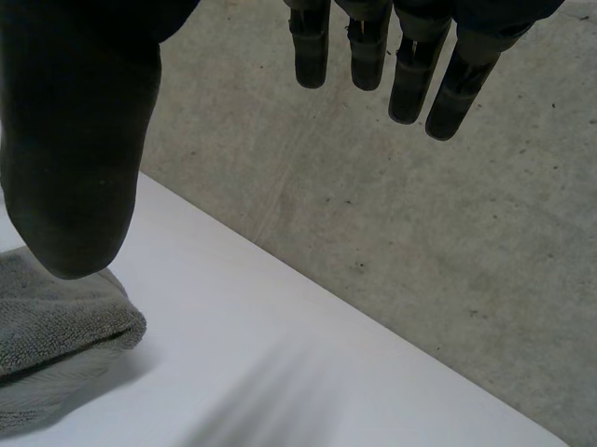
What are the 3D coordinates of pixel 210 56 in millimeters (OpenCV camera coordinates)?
(-172, -333, 741)

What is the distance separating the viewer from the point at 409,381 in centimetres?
55.4

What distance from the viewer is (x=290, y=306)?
1.957 ft

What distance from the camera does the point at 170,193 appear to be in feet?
2.61

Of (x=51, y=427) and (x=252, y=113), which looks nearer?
(x=51, y=427)

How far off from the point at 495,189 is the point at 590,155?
0.430 ft

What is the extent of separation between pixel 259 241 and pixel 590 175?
55.6 centimetres

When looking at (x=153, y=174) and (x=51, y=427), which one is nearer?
(x=51, y=427)

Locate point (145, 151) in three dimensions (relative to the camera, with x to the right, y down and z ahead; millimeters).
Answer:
(-338, -157, 831)

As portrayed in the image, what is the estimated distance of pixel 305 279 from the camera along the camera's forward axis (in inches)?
27.56

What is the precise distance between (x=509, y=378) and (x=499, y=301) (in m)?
0.13

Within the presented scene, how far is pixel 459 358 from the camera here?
62.7 centimetres

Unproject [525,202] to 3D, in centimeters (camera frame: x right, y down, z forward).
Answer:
(35.8, -2.8, 56.6)

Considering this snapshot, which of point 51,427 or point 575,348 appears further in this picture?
point 575,348

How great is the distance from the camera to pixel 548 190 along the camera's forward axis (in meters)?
0.55

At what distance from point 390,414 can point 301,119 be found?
19.79 inches

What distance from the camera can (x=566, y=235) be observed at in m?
0.55

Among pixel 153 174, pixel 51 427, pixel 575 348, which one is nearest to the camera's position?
pixel 51 427

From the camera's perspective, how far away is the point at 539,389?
1.925 ft

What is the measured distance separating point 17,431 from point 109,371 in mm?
84

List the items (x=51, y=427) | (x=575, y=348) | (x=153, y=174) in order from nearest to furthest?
1. (x=51, y=427)
2. (x=575, y=348)
3. (x=153, y=174)

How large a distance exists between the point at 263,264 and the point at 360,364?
0.25 metres

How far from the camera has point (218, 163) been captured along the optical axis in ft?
2.50
